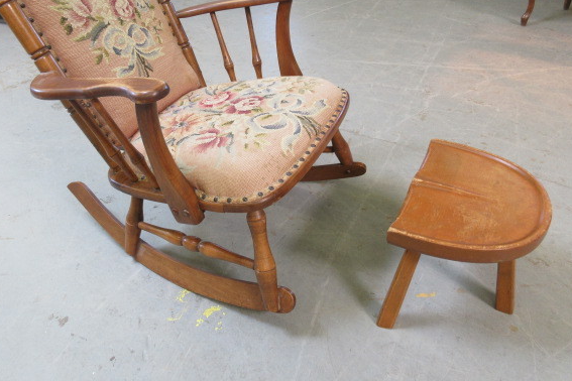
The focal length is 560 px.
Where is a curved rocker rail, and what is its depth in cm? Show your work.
Pixel: (181, 269)
Opposite edges: (68, 186), (288, 311)
Apparent size = sqrt((288 - 68)**2 + (311 - 186)**2) = 253 px
True size ~ 56.4 cm
Depth = focal length * true size / apparent size = 560 * 56.4 / 253 = 124.8 cm
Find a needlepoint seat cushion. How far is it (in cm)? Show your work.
Pixel: (248, 133)
Opposite edges: (145, 155), (345, 101)
Apparent size = sqrt((345 - 145)**2 + (155 - 101)**2) = 207 px
True size ~ 41.2 cm
Depth = focal length * true size / apparent size = 560 * 41.2 / 207 = 111.5 cm
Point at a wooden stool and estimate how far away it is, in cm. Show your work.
Pixel: (466, 218)
Opposite edges: (377, 321), (531, 175)
Apparent size = sqrt((531 - 377)**2 + (321 - 175)**2) = 212 px
True size ~ 40.4 cm
Depth = focal length * true size / apparent size = 560 * 40.4 / 212 = 106.7 cm
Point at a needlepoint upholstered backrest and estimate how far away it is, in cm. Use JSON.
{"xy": [93, 3], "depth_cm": 121.2}
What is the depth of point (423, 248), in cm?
100.8
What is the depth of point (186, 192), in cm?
102.3
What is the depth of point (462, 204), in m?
1.078
